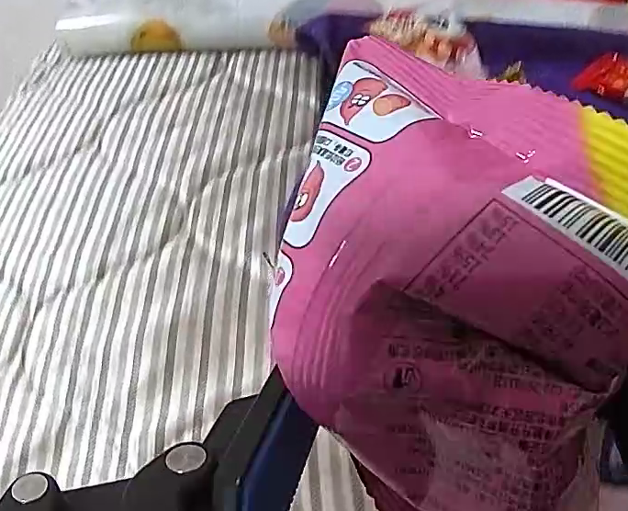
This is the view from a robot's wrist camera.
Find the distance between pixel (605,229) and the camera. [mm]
69 millimeters
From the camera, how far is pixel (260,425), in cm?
9.0 centimeters
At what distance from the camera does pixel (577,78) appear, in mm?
372 millimeters
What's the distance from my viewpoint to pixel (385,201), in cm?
8.1 centimeters
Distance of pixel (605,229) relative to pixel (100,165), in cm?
31.9 centimeters
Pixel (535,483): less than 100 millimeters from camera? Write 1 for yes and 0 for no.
1
